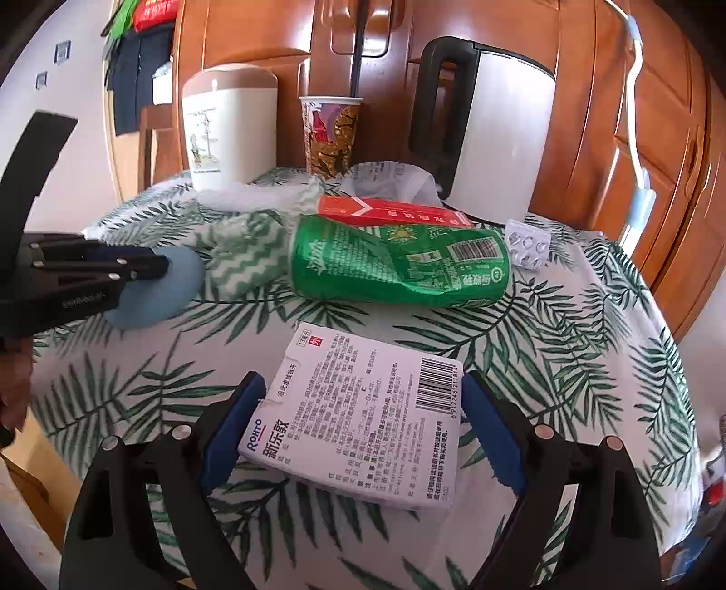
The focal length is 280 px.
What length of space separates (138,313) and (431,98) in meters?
0.35

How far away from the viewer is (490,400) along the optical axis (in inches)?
3.45

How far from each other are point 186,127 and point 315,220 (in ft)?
1.04

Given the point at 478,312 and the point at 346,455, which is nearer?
the point at 346,455

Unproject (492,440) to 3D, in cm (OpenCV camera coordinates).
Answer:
(4.5, 4.7, 7.8)

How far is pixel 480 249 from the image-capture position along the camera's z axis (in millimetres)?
165

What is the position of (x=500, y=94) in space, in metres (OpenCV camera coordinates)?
(0.162, -0.235, 0.223)

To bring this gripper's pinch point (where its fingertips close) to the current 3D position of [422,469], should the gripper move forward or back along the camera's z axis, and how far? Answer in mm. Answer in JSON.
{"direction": "back", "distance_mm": 44}

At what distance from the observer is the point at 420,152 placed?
29.5 cm

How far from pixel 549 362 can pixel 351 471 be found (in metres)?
0.15

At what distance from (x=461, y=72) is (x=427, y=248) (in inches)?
9.68

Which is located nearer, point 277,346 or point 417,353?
point 417,353

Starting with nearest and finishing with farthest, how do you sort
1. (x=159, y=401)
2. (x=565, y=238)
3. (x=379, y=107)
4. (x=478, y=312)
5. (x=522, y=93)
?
1. (x=159, y=401)
2. (x=478, y=312)
3. (x=522, y=93)
4. (x=565, y=238)
5. (x=379, y=107)

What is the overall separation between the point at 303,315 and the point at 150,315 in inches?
4.45

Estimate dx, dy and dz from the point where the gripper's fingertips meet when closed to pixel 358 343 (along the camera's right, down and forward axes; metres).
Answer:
(-0.001, -0.017, -0.004)

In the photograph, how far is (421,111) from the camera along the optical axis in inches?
10.43

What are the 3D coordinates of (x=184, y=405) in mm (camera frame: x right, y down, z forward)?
(-91, 54, 118)

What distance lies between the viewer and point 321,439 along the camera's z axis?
91mm

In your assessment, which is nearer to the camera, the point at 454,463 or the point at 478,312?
the point at 454,463

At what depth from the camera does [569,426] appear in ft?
0.39

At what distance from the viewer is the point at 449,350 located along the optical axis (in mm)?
163

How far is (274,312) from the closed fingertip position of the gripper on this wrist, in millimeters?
78

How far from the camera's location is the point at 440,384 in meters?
0.11

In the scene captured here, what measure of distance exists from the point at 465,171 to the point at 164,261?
0.33m

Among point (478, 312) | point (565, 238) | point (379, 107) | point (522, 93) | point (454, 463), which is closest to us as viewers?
point (454, 463)

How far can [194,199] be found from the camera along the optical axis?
1.078 ft

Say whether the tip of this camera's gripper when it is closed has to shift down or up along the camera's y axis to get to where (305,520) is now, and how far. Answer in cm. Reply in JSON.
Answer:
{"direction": "down", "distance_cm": 5.3}
